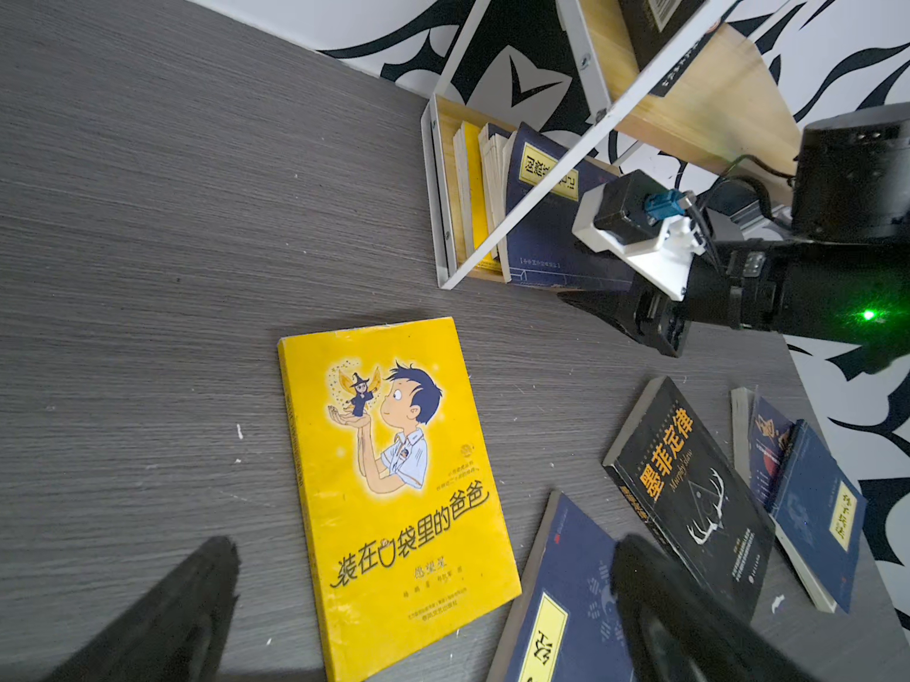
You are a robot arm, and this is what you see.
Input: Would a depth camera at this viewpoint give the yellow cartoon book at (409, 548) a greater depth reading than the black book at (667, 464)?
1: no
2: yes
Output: 1
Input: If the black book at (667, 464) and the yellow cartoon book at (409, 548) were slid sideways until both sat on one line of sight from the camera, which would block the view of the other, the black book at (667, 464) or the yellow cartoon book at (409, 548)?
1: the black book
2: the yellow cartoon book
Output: 2
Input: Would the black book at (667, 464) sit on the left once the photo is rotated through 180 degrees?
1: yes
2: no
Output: 1
